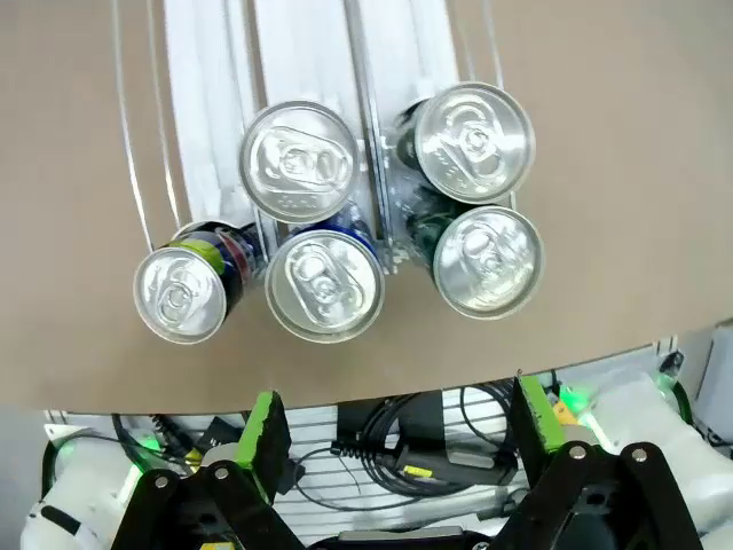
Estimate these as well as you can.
- I need the depth offset of pixel <231, 328> relative to pixel <188, 174>, please. Use mm. No need to be exact. Just the number.
= 45
- How far is the dark can seen at <181, 297> located from pixel <231, 328>, in mm? No need to be exact. Just the number.
= 146
- Kindly provide the distance between pixel <89, 108> and pixel <188, 174>. Use mm. No need to be exact. Just the number.
= 116
- Estimate the true distance between pixel <267, 403> and pixel <611, 114>. Use mm. No need to be exact. Just the number.
= 344
- please estimate depth for the dark can seen at <181, 297>
Use mm. No need to be exact. Just the number.
= 193
